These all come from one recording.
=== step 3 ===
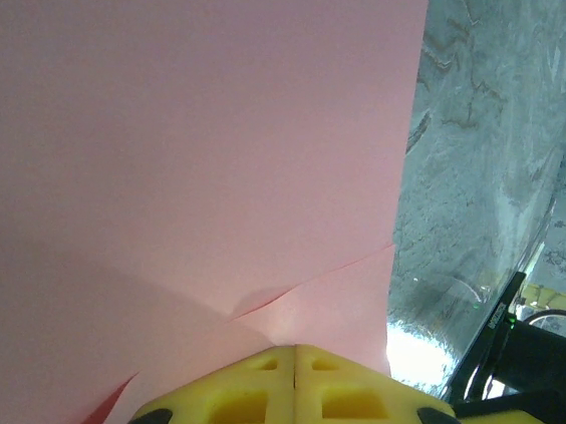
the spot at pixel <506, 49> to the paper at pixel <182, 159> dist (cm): 17.6
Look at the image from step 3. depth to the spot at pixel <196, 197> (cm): 6.2
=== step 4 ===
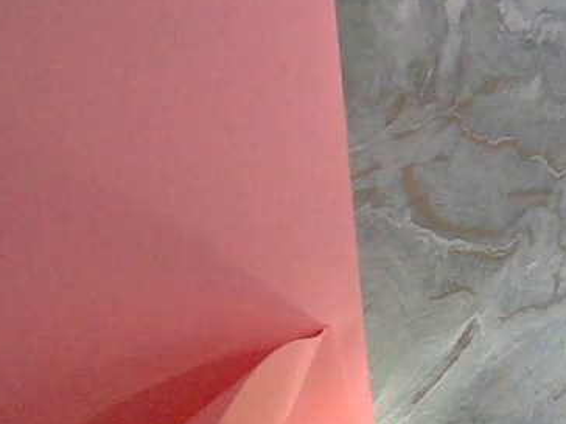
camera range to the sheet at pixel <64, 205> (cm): 5.6
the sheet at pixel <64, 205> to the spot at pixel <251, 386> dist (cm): 3.9
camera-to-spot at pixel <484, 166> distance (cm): 11.5
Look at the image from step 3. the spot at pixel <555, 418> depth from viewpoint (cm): 12.6
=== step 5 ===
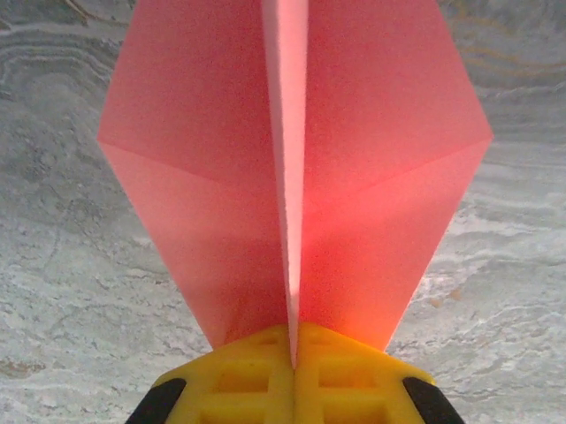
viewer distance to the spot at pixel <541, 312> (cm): 12.5
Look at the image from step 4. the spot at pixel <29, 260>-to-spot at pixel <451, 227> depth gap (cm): 5.7
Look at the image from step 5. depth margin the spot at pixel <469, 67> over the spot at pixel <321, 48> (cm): 2.8
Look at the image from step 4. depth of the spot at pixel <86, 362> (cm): 6.1
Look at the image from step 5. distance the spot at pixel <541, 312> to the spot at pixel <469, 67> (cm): 9.1
